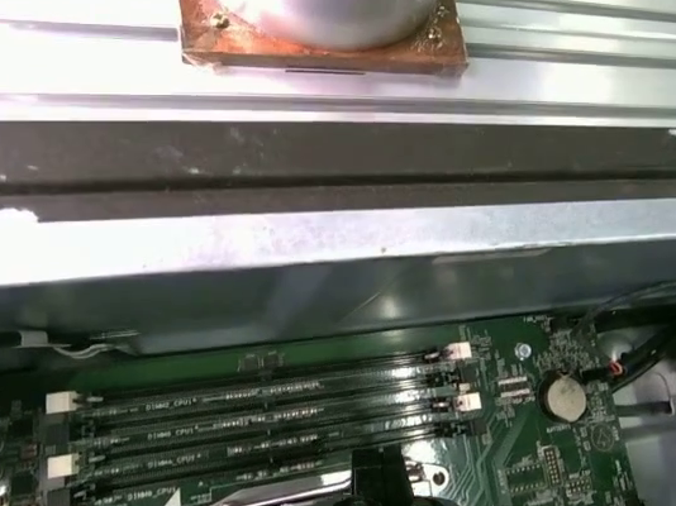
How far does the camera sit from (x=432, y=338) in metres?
0.208

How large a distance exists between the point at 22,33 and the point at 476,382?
0.257 metres

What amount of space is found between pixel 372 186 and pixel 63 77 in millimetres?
227

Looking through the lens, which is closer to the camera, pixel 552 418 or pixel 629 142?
pixel 629 142

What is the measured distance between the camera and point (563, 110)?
0.301 metres

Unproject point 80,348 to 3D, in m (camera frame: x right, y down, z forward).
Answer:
(-0.084, 0.031, 0.164)

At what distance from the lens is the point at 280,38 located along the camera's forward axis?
26.1cm

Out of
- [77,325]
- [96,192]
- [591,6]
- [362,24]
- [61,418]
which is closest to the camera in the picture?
[96,192]

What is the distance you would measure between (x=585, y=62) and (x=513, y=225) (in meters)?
0.305

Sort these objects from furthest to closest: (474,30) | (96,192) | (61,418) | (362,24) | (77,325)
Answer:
(474,30) → (362,24) → (61,418) → (77,325) → (96,192)

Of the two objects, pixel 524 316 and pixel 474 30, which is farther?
pixel 474 30

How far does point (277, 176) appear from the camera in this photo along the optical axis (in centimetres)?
6.1

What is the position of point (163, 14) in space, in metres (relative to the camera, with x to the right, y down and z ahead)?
(-0.088, -0.120, 0.258)

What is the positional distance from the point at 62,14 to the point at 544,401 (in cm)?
28.9

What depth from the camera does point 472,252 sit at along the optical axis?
67 mm

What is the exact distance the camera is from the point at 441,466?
20.3cm

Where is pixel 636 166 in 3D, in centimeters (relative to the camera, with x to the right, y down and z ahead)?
(4.5, -1.3, 7.5)

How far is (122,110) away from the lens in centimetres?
23.8

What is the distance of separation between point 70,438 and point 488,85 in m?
0.270

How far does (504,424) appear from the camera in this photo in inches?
8.49

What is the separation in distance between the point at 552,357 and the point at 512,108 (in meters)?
0.147

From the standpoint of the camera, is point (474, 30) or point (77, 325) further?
point (474, 30)

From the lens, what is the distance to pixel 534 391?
22.4 centimetres
